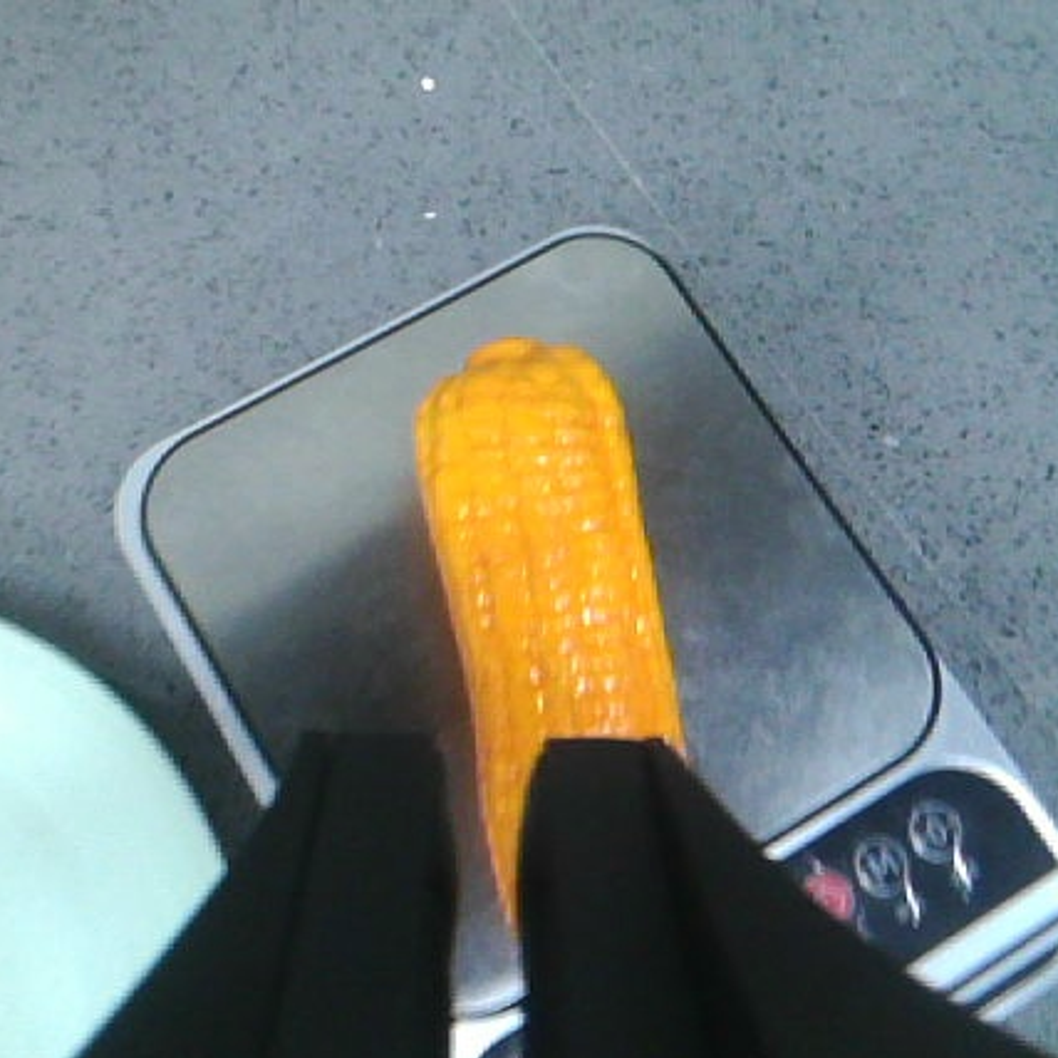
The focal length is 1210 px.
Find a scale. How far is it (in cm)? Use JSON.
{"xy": [268, 521], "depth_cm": 26.7}
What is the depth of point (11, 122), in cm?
33.0
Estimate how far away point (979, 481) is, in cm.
30.7
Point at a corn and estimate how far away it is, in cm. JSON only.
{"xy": [521, 434], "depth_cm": 23.2}
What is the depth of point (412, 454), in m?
0.273
